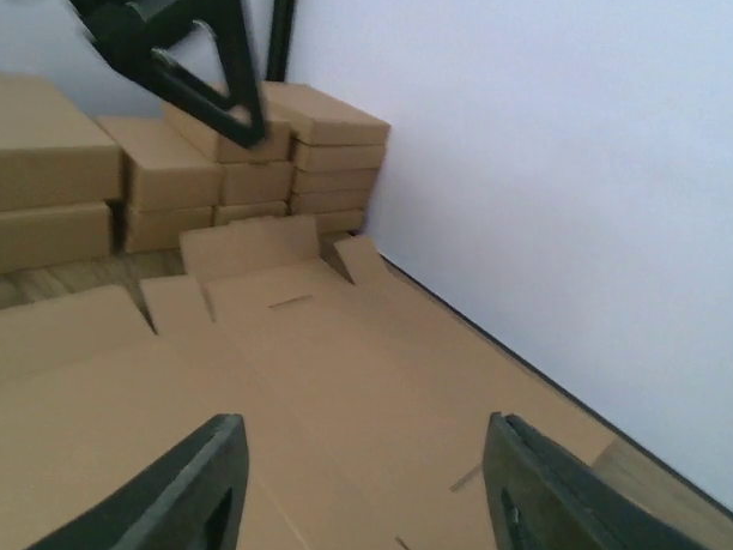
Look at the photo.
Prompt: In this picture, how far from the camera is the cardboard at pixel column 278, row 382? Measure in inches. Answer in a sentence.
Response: I'd say 16.2 in.

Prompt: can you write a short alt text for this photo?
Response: a gripper's view of flattened packaging on the floor beside a pale wall, with stacked boxes behind.

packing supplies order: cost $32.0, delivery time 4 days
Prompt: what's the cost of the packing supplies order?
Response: the packing supplies order costs $32.0.

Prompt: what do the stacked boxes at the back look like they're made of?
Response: brown cardboard

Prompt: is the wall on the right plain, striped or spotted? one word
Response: plain

